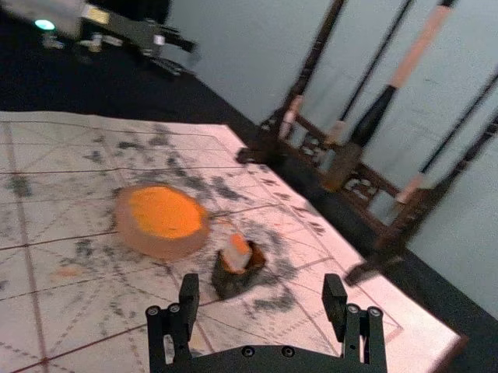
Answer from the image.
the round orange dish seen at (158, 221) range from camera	11.5in
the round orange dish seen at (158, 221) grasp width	3.5in
